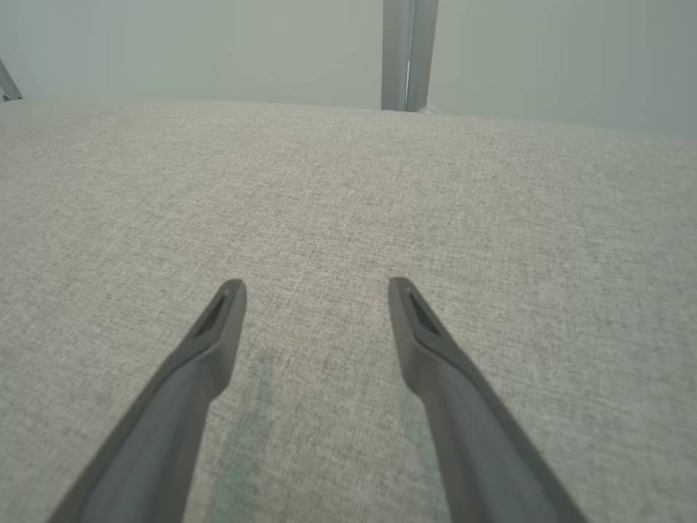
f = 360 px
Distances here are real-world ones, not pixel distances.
Straight-line distance, the spot at x=329, y=370 to the spot at x=100, y=319: 9.9 centimetres.
The range from the camera to the spot at x=463, y=282 is 14.3 centimetres.
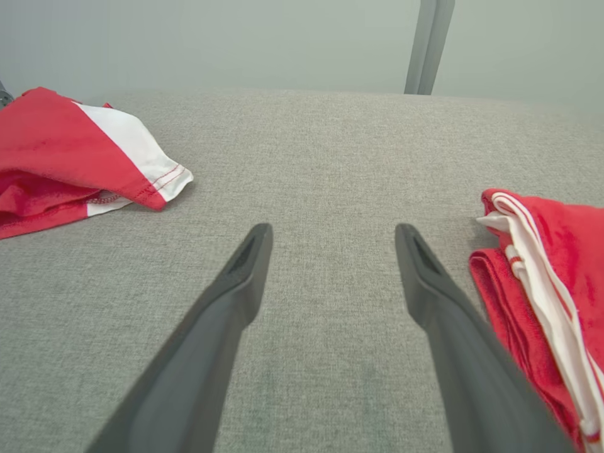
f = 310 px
Straight-line distance, the spot at x=17, y=159 to the spot at x=302, y=189: 19.7 centimetres.
The range from the camera to the spot at x=9, y=69 is 63.9 centimetres.
